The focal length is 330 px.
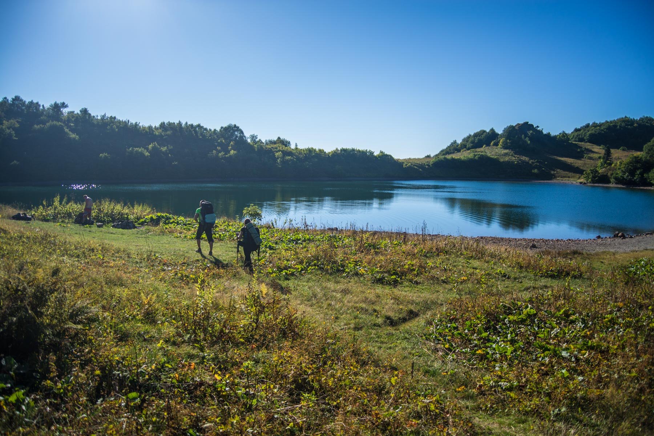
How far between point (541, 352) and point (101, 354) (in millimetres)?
6320

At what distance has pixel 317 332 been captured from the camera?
5.86 m

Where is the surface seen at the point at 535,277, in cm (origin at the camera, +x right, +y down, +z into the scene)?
(725, 207, 1148)

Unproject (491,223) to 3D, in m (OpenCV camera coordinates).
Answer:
(17.14, 0.62, 34.38)

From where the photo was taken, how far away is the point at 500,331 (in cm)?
644

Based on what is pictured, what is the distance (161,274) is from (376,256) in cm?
743

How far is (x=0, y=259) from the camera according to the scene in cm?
595

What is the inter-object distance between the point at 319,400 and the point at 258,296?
2.99 meters

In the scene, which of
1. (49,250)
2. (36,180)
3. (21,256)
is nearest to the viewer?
(21,256)

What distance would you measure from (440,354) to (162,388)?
450cm

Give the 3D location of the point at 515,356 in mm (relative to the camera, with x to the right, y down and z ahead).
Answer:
(3081, 2277, 5402)

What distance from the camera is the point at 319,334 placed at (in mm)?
5781

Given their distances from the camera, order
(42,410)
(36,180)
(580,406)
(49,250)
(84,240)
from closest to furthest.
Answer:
(42,410) < (580,406) < (49,250) < (84,240) < (36,180)

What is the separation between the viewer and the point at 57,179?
62281mm

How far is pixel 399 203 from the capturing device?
162ft

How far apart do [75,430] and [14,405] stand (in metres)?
0.78

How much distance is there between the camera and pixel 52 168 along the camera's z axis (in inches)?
2469

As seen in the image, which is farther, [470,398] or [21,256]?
[21,256]

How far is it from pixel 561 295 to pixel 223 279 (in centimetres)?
841

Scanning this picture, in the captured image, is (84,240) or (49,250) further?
(84,240)

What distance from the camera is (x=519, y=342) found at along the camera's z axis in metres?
5.78

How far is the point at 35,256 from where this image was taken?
22.9 feet

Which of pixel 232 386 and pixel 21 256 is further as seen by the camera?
pixel 21 256
